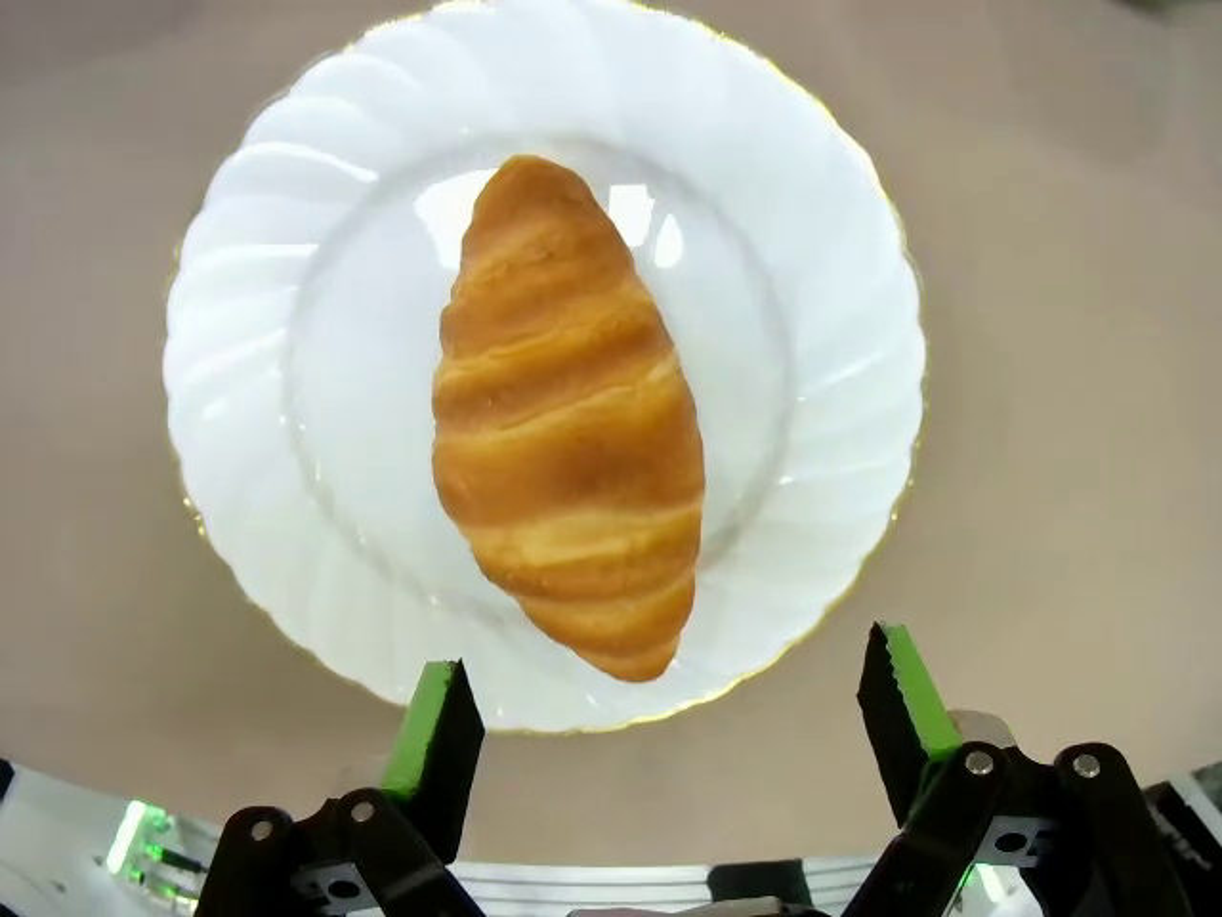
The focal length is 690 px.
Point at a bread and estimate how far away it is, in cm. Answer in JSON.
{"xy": [568, 488], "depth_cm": 15.7}
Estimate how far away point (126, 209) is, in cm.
16.7
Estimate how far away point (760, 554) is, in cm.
21.1
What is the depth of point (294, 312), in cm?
17.6
